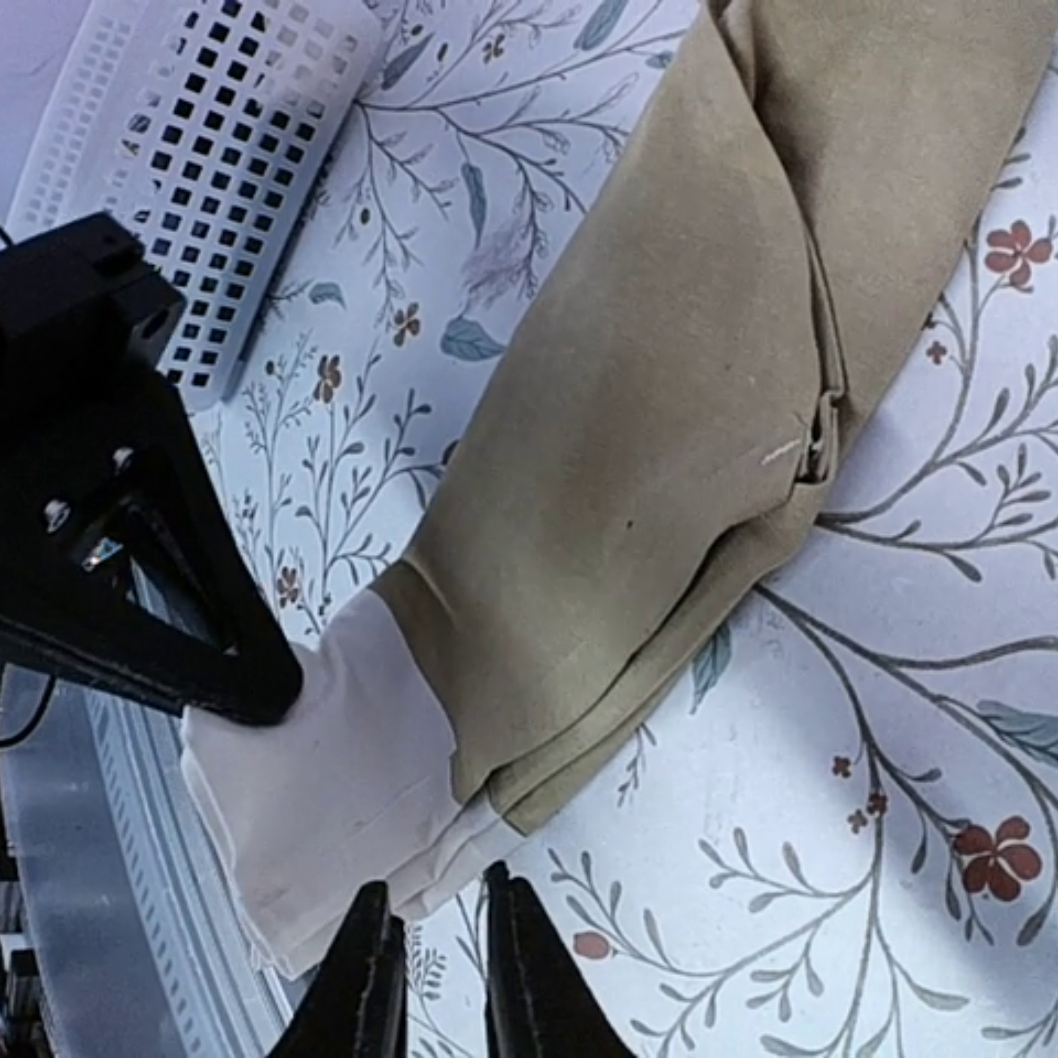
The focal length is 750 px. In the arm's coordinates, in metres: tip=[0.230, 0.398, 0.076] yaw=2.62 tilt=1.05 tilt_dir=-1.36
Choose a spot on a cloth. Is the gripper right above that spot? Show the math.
Cloth: pixel (721, 329)
Spot straight below the gripper: (700, 835)
Error right in the image ≈ 0.021 m
Error up in the image ≈ 0.098 m
Image right, in the arm's axes = (cos(yaw), sin(yaw)) = (cos(2.62), sin(2.62)) = (-0.867, 0.498)
Image up, in the arm's axes = (-sin(yaw), cos(yaw)) = (-0.498, -0.867)
Move = error right × image right + error up × image up = 0.021 × (-0.867, 0.498) + 0.098 × (-0.498, -0.867) = (-0.067, -0.075) m
Goal = tip + move = (0.230, 0.398) + (-0.067, -0.075) = (0.163, 0.323) m
Length of the move = √((-0.067)² + (-0.075)²) = 0.101 m
Lined up (within 0.02 m)? 0.101 ≥ 0.02, so no
